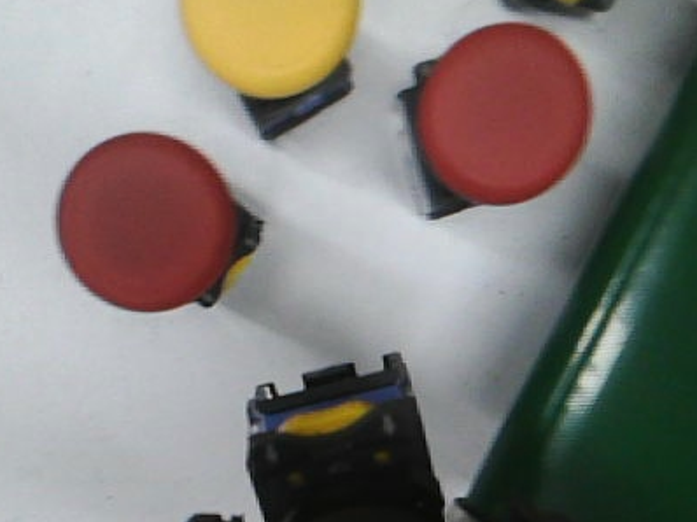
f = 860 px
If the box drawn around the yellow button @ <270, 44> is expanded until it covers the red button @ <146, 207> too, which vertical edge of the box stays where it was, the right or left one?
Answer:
right
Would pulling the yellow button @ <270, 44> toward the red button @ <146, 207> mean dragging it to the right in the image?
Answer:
no
